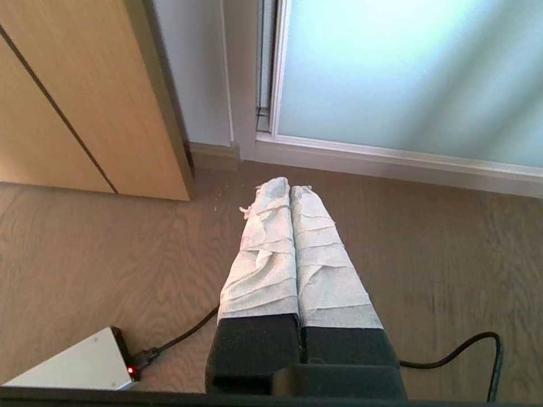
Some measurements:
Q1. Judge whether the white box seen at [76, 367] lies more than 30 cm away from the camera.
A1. yes

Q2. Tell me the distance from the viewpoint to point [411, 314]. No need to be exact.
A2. In camera coordinates, point [411, 314] has a depth of 72 cm.

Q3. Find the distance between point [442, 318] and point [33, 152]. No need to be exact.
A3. The Euclidean distance from point [442, 318] to point [33, 152] measures 82 cm.

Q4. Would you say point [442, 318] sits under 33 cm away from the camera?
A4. no

